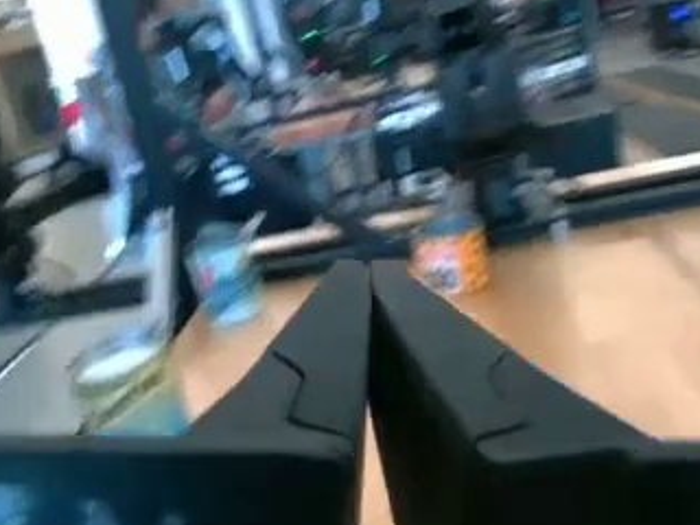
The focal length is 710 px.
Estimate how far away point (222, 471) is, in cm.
3.3
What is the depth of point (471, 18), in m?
0.608
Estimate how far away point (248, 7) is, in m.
3.854
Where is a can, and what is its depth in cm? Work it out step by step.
Pixel: (123, 386)
Opposite edges: (75, 398), (175, 377)
Size in the image = √((175 - 75)² + (398 - 377)²) = 102 px
Real size ≈ 6.3 cm
Depth = focal length · real size / size in the image = 710 · 6.3 / 102 = 43.9 cm
